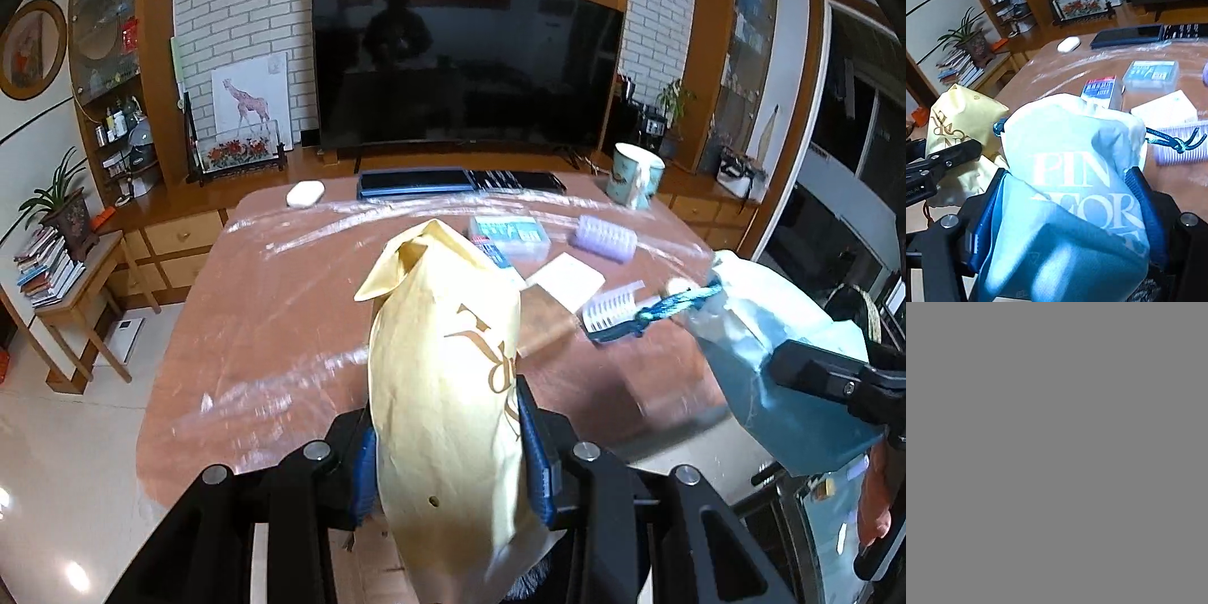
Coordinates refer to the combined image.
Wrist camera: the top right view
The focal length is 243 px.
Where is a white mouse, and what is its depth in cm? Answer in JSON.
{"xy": [1068, 44], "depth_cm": 57.3}
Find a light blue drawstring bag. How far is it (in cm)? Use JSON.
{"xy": [1077, 205], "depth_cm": 8.5}
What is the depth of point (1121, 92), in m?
0.36
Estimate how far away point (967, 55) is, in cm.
169.1
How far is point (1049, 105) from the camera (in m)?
0.13
